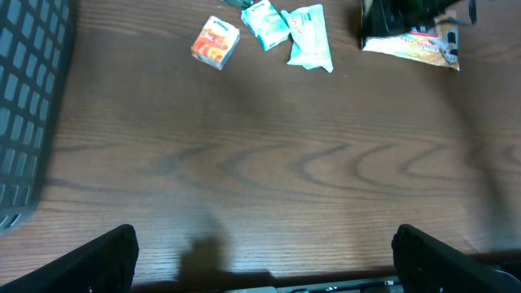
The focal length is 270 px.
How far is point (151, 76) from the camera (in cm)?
41.5
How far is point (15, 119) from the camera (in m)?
0.290
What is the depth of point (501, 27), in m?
0.578
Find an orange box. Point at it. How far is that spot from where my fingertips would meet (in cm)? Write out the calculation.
Where the fingertips would meet: at (259, 240), depth: about 9.5 cm
Orange box: at (217, 39), depth: about 41.8 cm
Ahead = object depth - fingertip depth = 41.8 - 9.5 = 32.3 cm
Right of the fingertips: about -6.9 cm
Down from the fingertips: about -20.5 cm
Total distance = sqrt(ahead^2 + right^2 + down^2) = sqrt(32.3^2 + (-6.9)^2 + (-20.5)^2) = 38.9 cm
